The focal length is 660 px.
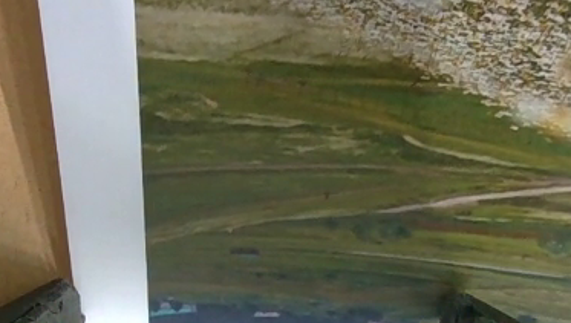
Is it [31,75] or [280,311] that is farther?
[280,311]

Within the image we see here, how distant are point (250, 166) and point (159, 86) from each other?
22 mm

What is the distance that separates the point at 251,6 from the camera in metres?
0.106

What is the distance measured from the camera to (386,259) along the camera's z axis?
0.134 m

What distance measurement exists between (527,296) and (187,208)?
75 millimetres

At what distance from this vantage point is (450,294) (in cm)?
13.7

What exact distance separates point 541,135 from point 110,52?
7.6 cm

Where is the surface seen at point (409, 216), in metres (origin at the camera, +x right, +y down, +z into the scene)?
(0.024, 0.011, 0.128)

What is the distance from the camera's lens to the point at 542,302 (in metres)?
0.141

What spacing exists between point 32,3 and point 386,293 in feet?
0.287

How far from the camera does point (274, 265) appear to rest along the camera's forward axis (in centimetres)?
13.3

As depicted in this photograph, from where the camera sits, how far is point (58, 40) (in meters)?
0.110

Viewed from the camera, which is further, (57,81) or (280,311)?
(280,311)

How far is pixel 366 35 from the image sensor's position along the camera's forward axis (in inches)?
4.27

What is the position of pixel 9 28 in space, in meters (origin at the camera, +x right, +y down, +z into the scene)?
(-0.045, -0.022, 0.109)

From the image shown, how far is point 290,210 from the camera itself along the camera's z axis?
126 millimetres

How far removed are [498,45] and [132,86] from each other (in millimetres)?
61

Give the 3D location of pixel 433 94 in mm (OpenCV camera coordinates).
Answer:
(25, -11, 114)

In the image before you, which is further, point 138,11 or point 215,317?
point 215,317

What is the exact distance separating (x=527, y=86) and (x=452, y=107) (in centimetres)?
1.3

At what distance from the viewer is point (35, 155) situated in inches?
4.74
